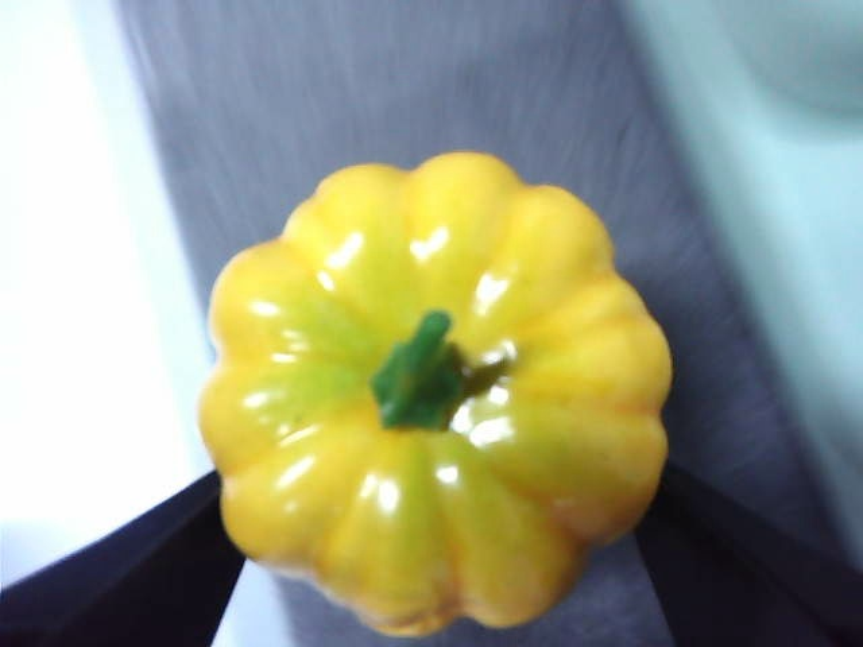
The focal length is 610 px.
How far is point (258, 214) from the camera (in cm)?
20.2
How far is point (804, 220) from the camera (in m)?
0.127
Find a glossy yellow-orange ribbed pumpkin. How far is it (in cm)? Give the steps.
Pixel: (434, 391)
Edges: (200, 414), (670, 373)
Apparent size = √((670 − 200)² + (414 − 373)²) = 472 px
True size ≈ 7.6 cm
Distance = focal length × true size ÷ apparent size = 610 × 7.6 ÷ 472 = 9.8 cm
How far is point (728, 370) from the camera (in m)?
0.176
